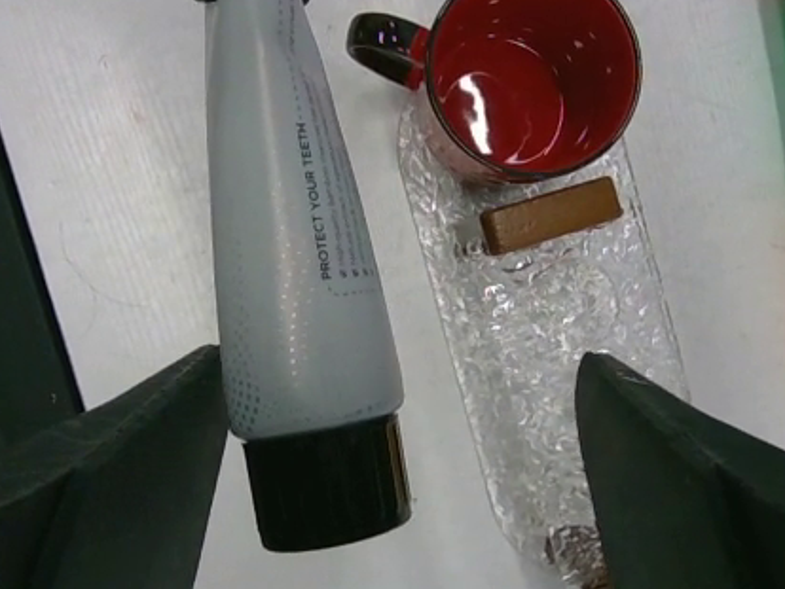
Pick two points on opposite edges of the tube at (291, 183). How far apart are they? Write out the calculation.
Physical size ≈ 2.5 cm
Edge pixels: (211, 200), (352, 171)
Apparent size = √((352 − 211)² + (200 − 171)²) = 144 px
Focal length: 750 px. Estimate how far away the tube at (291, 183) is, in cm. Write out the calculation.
Depth = focal length × physical size / apparent size = 750 × 2.5 / 144 = 13.0 cm
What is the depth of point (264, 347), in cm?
12.0
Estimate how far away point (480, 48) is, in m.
0.372
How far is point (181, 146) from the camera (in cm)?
37.7
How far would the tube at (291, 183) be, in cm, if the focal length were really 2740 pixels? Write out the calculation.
Depth = focal length × physical size / apparent size = 2740 × 2.5 / 144 = 47.6 cm
